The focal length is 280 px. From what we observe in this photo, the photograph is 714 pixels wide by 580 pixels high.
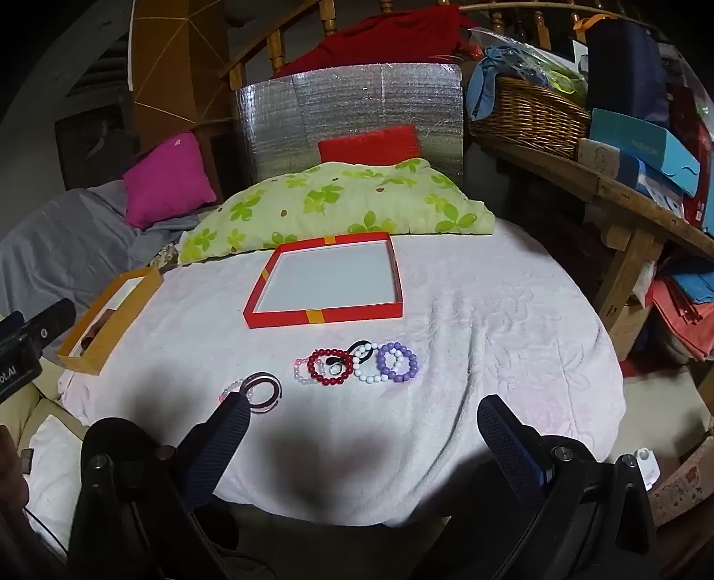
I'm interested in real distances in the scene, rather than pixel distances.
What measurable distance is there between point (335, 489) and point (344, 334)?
226 mm

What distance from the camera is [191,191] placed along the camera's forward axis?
31.48 inches

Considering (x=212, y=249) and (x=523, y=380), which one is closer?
(x=523, y=380)

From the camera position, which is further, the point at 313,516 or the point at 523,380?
the point at 523,380

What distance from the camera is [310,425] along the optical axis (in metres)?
0.315

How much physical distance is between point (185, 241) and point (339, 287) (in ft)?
1.888

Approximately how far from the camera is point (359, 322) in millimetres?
434

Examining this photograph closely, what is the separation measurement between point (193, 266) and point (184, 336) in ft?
1.112

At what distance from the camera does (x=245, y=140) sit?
1.004 meters

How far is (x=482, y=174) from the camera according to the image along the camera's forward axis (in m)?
1.023

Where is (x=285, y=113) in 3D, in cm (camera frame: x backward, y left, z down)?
(-92.7, 33.3, -88.0)

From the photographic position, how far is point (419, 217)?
0.634m

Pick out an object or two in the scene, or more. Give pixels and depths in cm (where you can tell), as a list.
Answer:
- orange box (106, 321)
- wicker basket (527, 116): 51.6 cm
- pale pink cloth (491, 338): 38.5 cm
- black hair tie (355, 345)
- pink bead bracelet (230, 391)
- green clover pillow (338, 200): 65.4 cm

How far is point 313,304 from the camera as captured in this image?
47.9 cm

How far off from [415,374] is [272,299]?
0.994 feet

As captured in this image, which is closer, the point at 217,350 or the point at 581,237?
the point at 217,350

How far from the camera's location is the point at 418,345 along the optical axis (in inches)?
15.21

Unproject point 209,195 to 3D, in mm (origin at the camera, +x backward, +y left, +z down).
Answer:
(-845, 573, -451)
